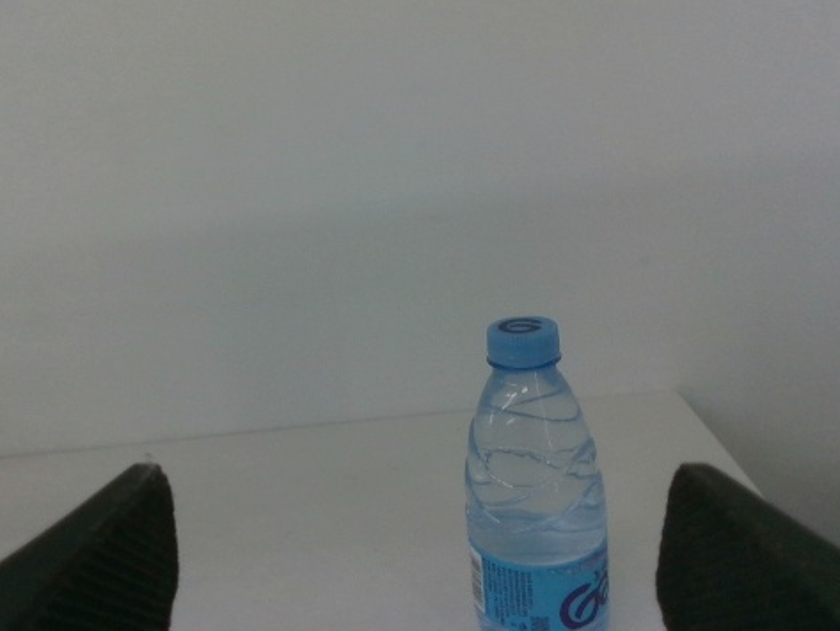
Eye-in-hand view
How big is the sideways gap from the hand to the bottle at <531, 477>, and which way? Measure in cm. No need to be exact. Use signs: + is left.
-6
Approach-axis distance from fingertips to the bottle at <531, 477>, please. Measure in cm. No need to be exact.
21
